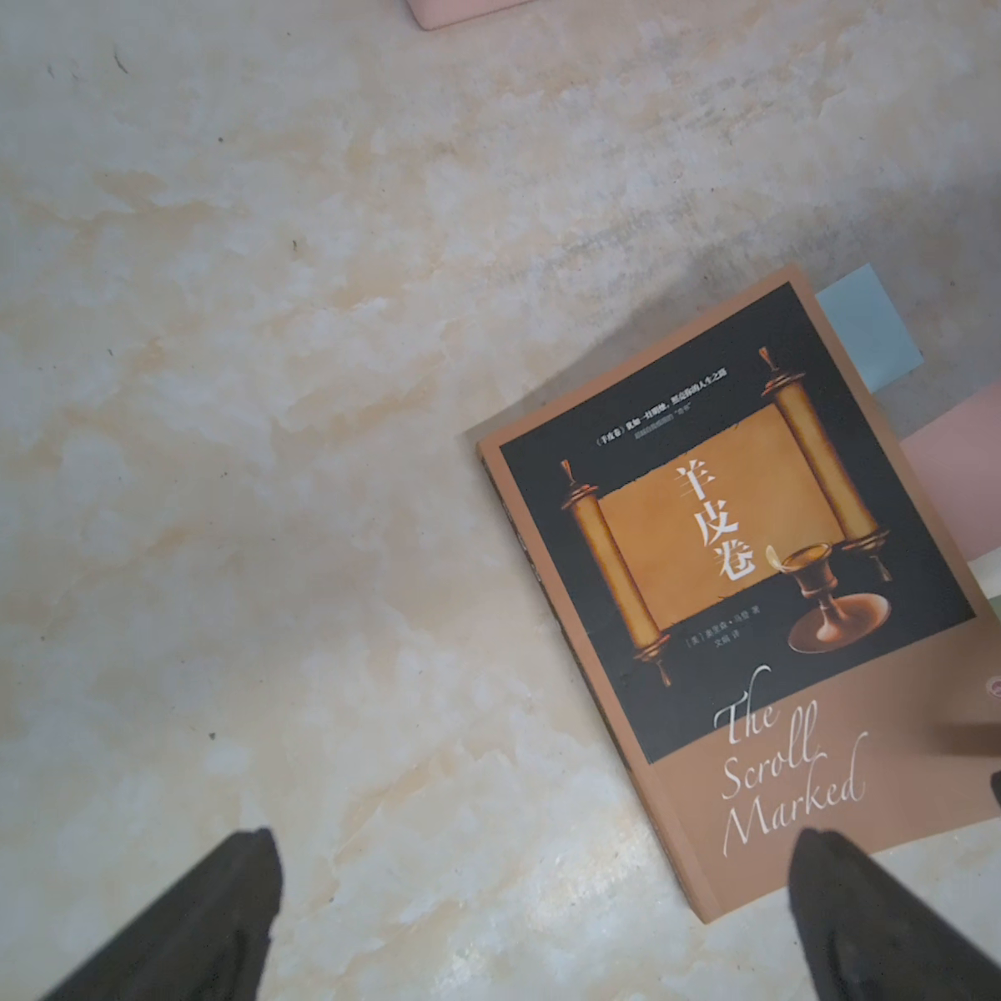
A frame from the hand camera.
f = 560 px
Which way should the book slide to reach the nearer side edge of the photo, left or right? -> Right
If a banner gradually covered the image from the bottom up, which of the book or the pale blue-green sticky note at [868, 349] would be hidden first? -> The book
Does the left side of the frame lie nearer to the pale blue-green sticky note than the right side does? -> No
